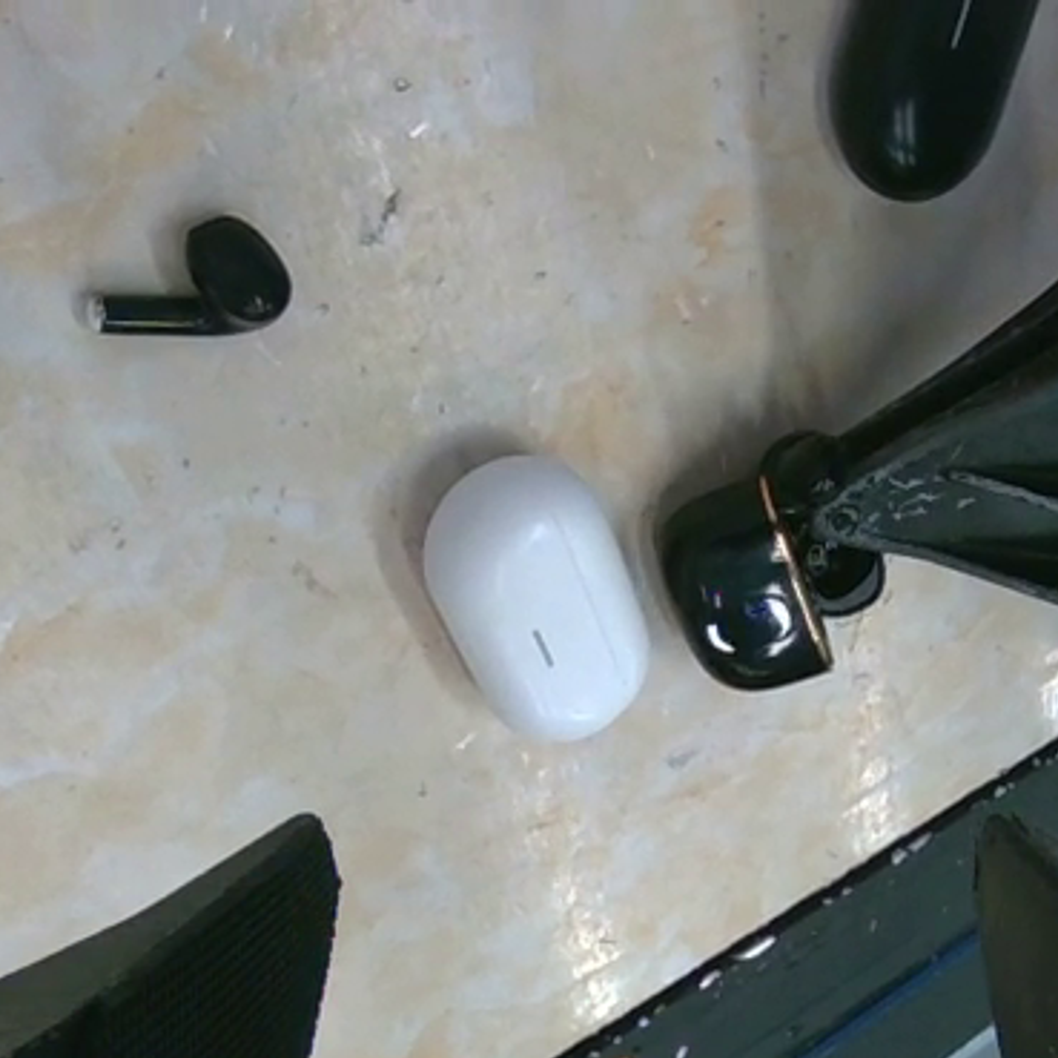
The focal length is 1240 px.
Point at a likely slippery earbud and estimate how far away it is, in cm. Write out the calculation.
Pixel: (236, 265)
Edge pixels: (146, 333), (272, 247)
Apparent span = √((272 − 146)² + (333 − 247)²) = 153 px
Real span ≈ 2.5 cm
Depth = focal length × real span ÷ apparent span = 1240 × 2.5 ÷ 153 = 20.3 cm
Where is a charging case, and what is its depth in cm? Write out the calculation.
Pixel: (531, 586)
Edge pixels: (451, 633), (625, 566)
Apparent span = √((625 − 451)² + (633 − 566)²) = 186 px
Real span ≈ 3.8 cm
Depth = focal length × real span ÷ apparent span = 1240 × 3.8 ÷ 186 = 25.3 cm
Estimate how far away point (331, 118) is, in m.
0.208
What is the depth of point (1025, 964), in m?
0.129
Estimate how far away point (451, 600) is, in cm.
24.5
